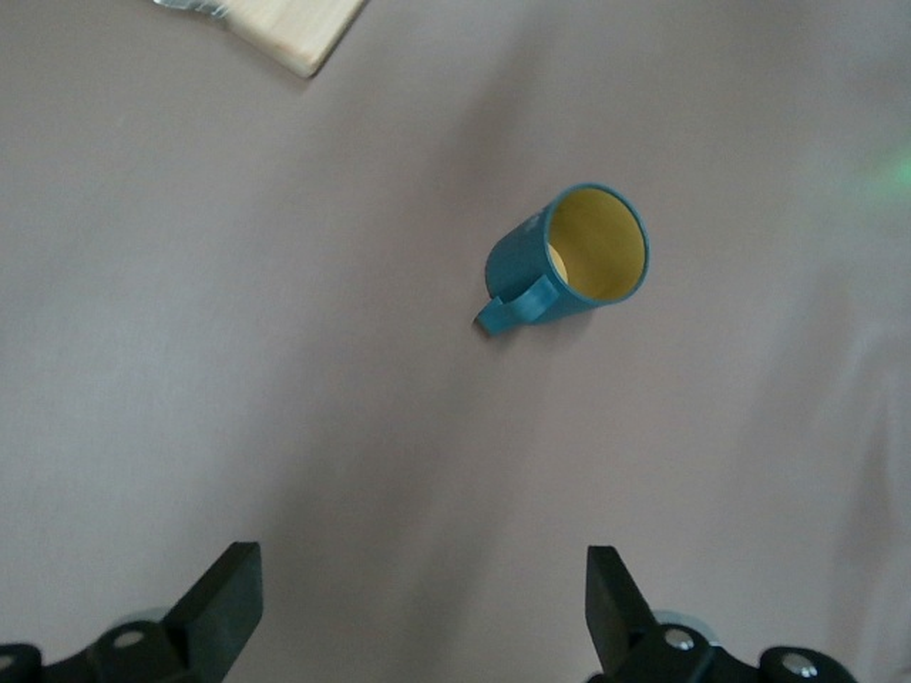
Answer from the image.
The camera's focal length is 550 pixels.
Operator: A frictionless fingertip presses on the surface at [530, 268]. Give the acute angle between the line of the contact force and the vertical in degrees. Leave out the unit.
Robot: 88
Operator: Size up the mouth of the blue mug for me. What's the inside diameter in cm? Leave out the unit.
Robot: 7.5
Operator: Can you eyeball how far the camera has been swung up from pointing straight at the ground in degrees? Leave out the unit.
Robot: 24
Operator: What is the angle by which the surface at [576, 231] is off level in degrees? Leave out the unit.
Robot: 86
